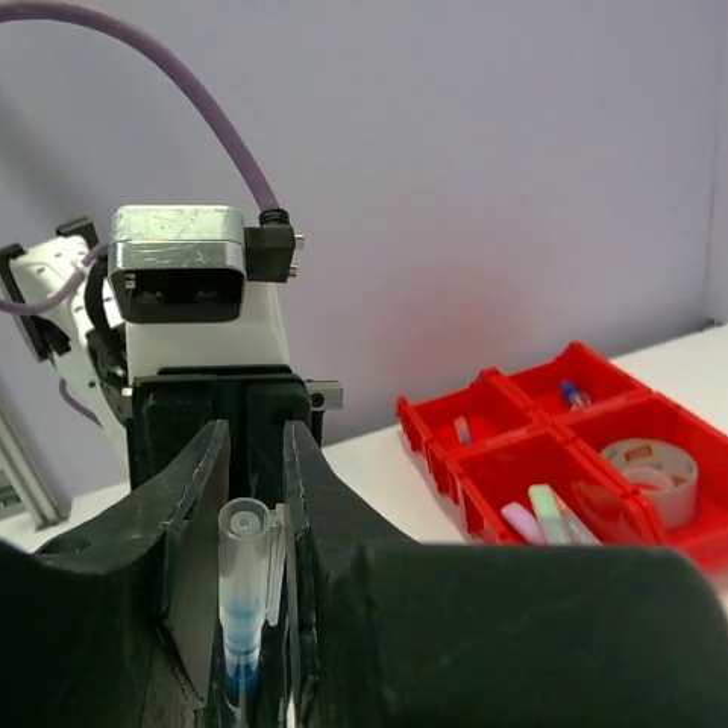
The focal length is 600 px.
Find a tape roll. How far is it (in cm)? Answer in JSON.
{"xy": [662, 469], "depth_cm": 60.1}
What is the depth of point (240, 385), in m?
0.208
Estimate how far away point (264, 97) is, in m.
0.675
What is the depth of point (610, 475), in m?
0.538
